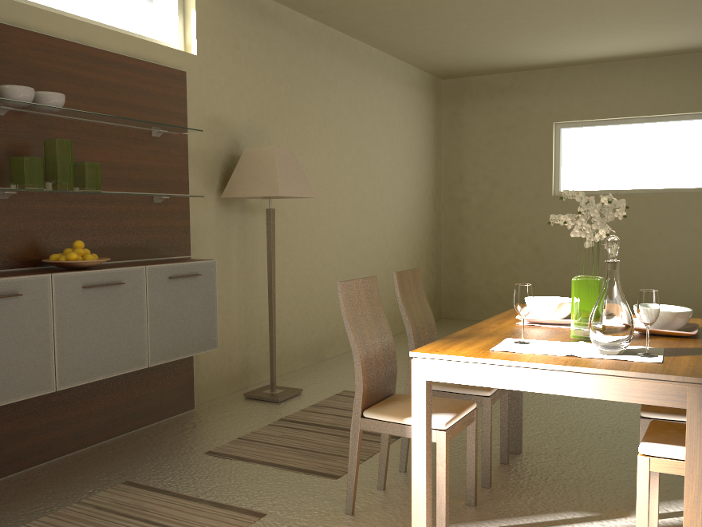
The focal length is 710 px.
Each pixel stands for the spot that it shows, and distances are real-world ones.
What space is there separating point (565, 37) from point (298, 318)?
3.71 metres

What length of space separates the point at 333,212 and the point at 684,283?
401cm

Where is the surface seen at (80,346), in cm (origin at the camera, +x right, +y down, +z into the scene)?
(-135, 41, 351)

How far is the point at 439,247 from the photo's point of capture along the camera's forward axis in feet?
29.1

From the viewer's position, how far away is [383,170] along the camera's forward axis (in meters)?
7.41

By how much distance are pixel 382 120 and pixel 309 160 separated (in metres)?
1.56

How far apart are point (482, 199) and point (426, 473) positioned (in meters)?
6.39

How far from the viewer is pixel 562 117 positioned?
818 cm

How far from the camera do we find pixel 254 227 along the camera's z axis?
543 cm

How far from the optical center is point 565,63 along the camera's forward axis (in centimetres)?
795

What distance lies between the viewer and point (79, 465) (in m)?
3.71

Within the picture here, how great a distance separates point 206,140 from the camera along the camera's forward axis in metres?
4.91

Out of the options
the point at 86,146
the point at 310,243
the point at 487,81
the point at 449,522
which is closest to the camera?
the point at 449,522

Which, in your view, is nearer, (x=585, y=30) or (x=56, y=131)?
(x=56, y=131)

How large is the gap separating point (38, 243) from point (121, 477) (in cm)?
128

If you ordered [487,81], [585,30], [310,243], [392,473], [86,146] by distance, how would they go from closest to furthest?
[392,473] → [86,146] → [310,243] → [585,30] → [487,81]

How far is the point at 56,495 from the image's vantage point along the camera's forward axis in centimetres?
330

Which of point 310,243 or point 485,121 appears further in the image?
point 485,121

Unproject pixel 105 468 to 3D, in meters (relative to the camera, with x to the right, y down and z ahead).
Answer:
(-1.28, 1.07, 3.67)

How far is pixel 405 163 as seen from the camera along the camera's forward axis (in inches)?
311

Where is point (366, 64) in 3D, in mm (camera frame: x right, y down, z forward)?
(153, -1964, 7014)

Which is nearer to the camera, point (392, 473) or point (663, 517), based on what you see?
point (663, 517)

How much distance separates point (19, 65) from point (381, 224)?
436 centimetres
